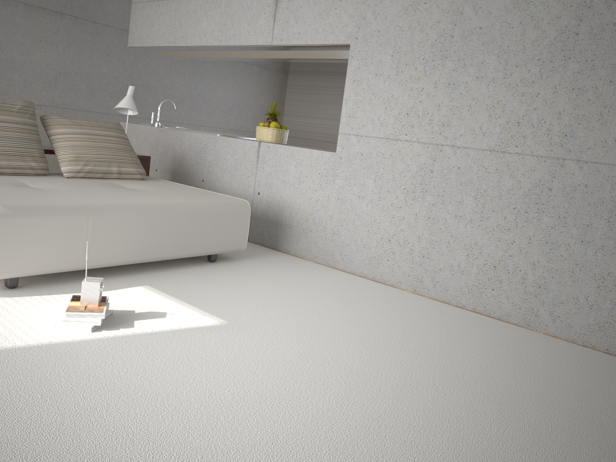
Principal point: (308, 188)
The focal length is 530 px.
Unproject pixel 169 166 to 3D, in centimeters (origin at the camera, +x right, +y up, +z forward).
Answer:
(-162, 25, 620)

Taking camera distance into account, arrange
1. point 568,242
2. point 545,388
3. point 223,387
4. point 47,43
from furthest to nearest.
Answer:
point 47,43
point 568,242
point 545,388
point 223,387

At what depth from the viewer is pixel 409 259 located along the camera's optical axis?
4248mm

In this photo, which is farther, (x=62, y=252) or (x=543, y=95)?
(x=543, y=95)

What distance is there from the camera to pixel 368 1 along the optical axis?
14.8ft

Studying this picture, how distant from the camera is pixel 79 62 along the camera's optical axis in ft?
23.7

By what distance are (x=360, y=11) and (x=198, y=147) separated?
7.77ft

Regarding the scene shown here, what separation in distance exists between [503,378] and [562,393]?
0.93 feet

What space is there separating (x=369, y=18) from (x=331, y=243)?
6.45 feet

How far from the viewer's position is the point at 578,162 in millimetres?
3493

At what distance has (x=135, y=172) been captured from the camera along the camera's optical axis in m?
4.89

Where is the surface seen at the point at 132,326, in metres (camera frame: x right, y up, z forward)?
(-0.93, -0.73, 2.81)

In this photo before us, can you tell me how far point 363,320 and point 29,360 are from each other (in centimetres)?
191

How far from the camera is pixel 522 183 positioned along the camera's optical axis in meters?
3.71

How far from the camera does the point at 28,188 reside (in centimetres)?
367

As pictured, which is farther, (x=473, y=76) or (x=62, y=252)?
(x=473, y=76)

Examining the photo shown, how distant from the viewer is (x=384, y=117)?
14.5 ft

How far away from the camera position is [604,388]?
2.80m

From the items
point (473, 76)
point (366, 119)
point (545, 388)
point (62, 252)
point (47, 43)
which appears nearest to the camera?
point (545, 388)

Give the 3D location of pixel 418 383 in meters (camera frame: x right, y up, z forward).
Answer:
(0.53, -0.94, 2.57)

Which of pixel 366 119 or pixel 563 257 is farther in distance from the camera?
pixel 366 119

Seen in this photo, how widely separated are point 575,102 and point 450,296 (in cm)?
164

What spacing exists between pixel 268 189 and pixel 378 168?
4.11 ft
